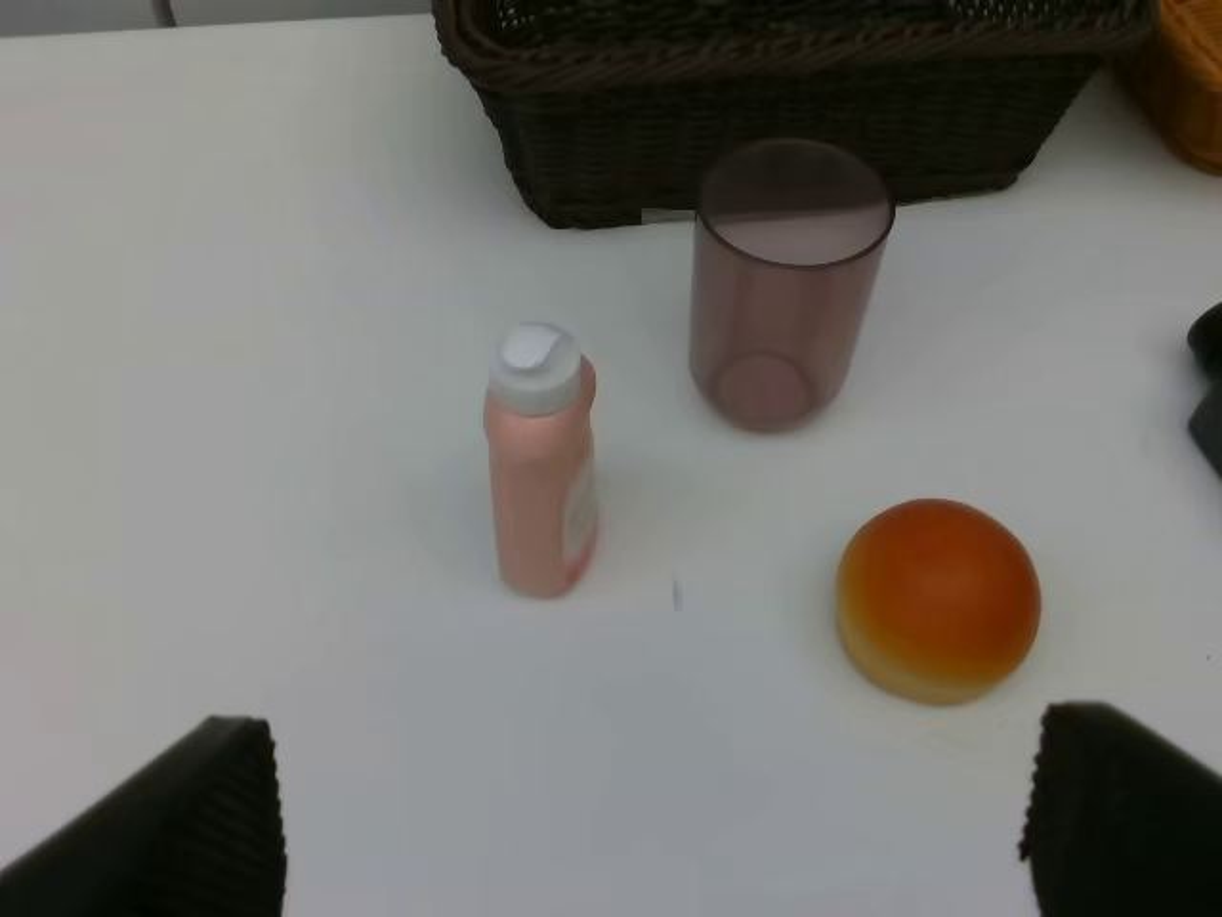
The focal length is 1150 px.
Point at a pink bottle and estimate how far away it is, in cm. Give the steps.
Location: (543, 467)
Endpoints: (488, 461), (593, 459)
Span in the image = √((593 - 488)² + (461 - 459)²) = 105 px
Physical span ≈ 3.5 cm
Distance = focal length · physical span / span in the image = 1150 · 3.5 / 105 = 38.3 cm
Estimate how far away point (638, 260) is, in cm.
52.3
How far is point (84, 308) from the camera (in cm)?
49.3
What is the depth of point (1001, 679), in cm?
38.1
